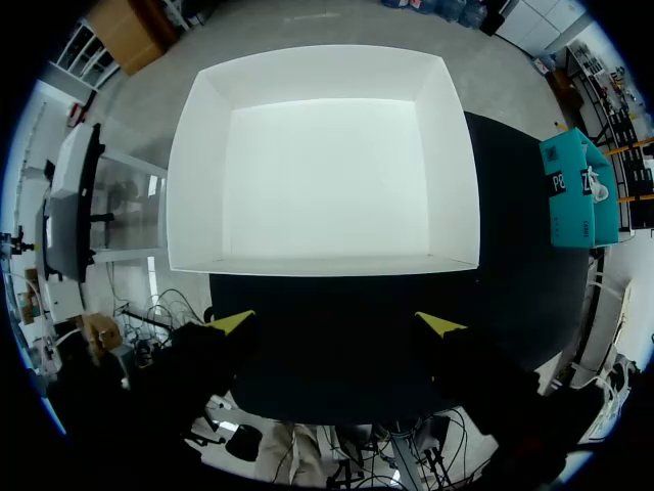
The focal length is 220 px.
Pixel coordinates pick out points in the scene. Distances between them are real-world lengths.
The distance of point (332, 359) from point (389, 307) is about 14.4 centimeters.
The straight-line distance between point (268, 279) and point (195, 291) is 113.4 centimeters.
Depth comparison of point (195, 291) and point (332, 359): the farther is point (195, 291).
